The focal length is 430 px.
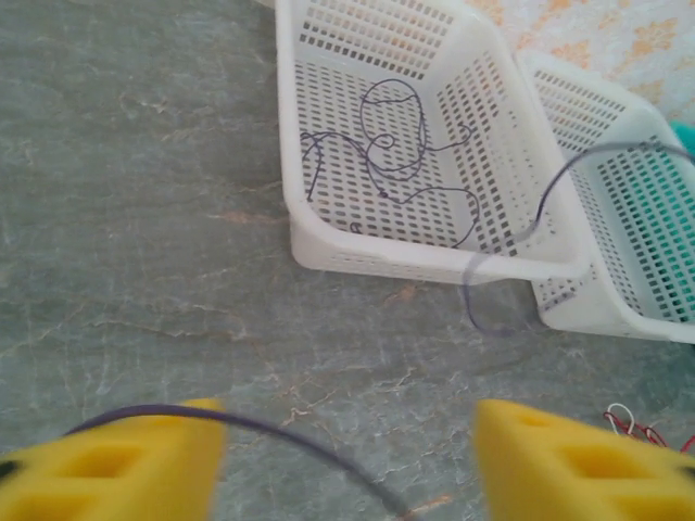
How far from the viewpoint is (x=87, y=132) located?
335 millimetres

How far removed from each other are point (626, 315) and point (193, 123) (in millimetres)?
397

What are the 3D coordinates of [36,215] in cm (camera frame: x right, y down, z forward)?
(-21.0, -3.2, 29.1)

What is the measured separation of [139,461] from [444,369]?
332 millimetres

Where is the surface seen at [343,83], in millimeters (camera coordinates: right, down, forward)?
(2, -203, 485)

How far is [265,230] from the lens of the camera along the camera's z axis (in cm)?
36.0

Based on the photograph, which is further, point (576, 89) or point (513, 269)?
point (576, 89)

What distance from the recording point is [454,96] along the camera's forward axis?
508mm

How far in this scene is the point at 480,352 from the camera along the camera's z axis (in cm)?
39.4

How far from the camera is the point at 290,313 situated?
33.5cm

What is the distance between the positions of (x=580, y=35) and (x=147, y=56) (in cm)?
51.0

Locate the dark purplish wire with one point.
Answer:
(382, 141)

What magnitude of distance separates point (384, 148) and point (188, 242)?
23.5cm

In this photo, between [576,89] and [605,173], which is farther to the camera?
[605,173]

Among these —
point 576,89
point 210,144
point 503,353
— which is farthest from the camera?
point 576,89

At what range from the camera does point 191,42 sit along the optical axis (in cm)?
42.7

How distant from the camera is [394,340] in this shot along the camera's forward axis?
14.26 inches

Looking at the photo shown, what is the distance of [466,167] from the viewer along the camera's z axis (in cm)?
46.9
